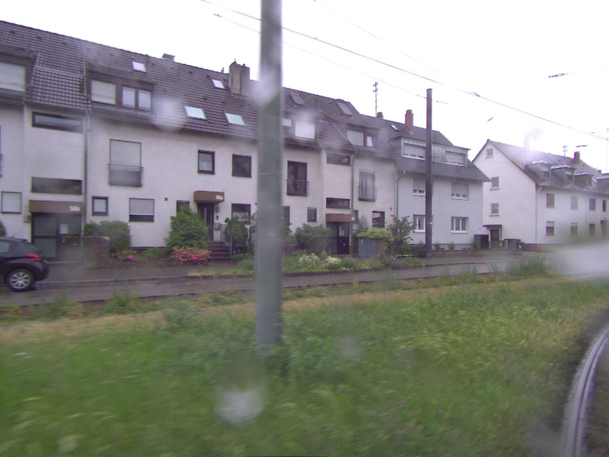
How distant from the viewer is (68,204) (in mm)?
16258

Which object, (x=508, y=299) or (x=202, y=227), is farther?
(x=202, y=227)

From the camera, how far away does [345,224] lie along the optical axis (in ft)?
84.0

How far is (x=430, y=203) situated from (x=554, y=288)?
21591 mm

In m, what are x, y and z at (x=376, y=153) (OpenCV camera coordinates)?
(5.07, -5.12, 26.88)

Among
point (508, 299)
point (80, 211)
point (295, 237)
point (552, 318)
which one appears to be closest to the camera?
point (552, 318)

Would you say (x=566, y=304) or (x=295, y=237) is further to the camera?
(x=295, y=237)

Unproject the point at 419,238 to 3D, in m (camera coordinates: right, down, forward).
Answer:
(8.96, 0.77, 29.72)

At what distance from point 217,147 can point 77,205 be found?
7.75 meters

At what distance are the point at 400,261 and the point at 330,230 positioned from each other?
6665mm

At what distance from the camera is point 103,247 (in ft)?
50.6

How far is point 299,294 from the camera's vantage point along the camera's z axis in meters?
9.26

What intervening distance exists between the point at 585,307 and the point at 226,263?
13.8 metres

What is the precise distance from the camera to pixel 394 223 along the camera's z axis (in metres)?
27.6

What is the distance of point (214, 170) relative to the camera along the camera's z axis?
21.0 meters

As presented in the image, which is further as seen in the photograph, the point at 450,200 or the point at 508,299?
the point at 450,200

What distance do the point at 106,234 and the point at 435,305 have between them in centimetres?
1515

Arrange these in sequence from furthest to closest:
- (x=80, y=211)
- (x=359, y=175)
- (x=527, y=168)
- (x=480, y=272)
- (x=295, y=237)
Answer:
(x=527, y=168) → (x=359, y=175) → (x=295, y=237) → (x=80, y=211) → (x=480, y=272)

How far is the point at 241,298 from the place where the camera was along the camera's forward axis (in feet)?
28.0

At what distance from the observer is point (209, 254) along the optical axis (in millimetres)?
19194

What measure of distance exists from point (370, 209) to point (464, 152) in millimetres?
12561

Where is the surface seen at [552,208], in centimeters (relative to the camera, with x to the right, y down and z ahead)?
(2573, -202, 4005)

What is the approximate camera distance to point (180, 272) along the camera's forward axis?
14.5 m
